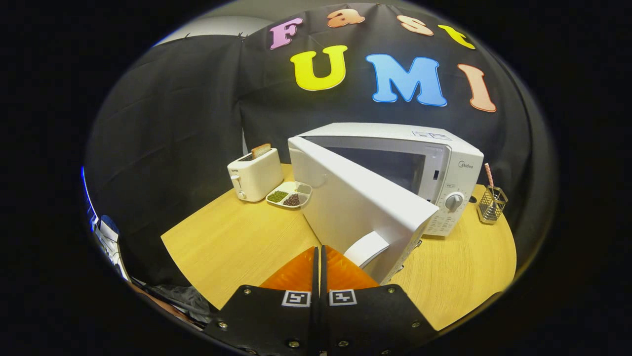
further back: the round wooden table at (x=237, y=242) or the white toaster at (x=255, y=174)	the white toaster
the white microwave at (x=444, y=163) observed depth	222 mm
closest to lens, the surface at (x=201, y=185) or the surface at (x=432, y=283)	the surface at (x=432, y=283)
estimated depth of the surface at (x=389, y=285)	67 mm
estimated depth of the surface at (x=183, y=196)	660 mm
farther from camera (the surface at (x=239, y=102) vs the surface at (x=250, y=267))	the surface at (x=239, y=102)
